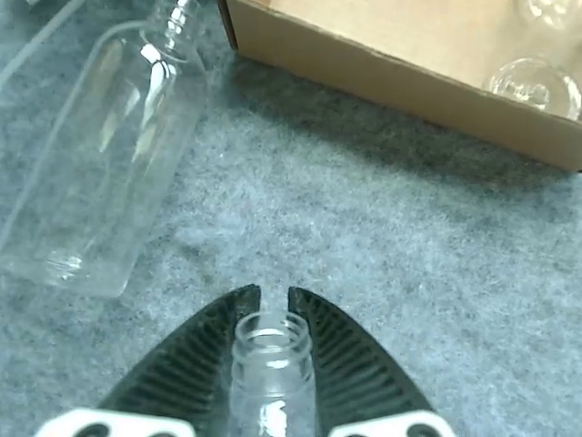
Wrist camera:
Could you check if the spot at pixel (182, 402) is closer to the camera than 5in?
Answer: Yes
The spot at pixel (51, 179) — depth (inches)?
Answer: 6.5in
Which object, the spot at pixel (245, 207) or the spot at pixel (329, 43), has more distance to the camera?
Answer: The spot at pixel (245, 207)
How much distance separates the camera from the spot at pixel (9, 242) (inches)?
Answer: 6.4in
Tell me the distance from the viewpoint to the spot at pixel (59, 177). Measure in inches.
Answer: 6.5in
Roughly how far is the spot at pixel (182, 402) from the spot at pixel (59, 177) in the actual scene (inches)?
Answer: 4.8in
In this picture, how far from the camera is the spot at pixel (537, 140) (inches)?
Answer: 5.9in
